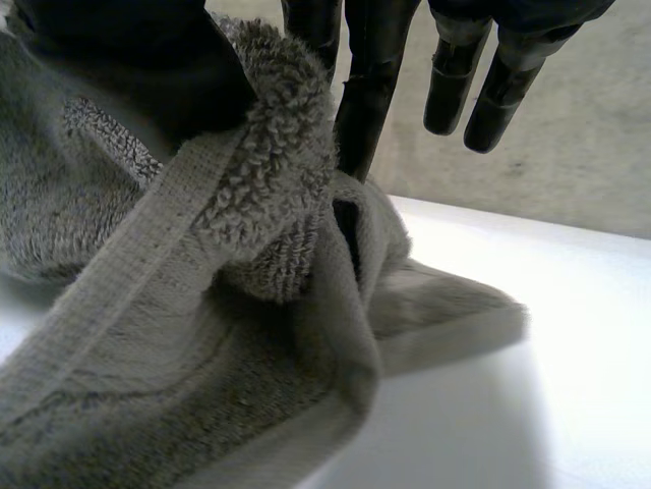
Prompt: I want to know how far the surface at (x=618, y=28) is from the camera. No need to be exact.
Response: Approximately 514 millimeters.

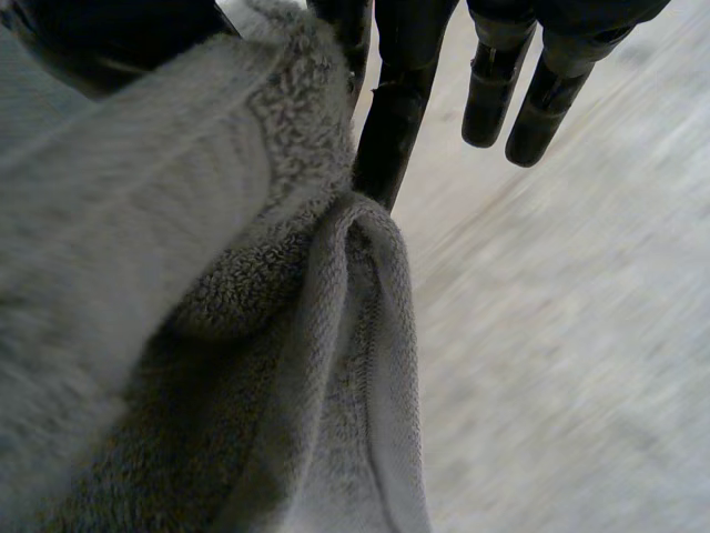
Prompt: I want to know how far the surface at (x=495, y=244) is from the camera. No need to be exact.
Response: Approximately 594 millimeters.

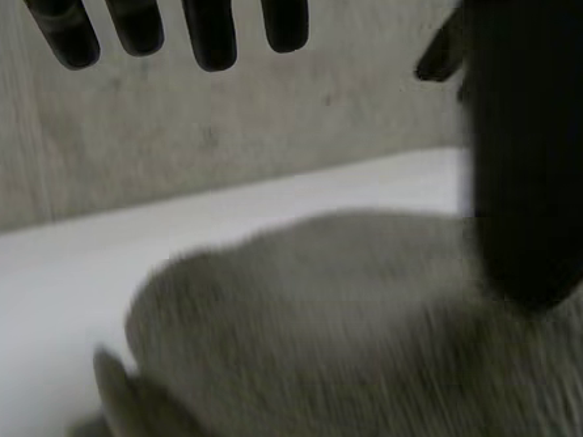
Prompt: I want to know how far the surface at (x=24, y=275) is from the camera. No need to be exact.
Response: Approximately 436 millimeters.

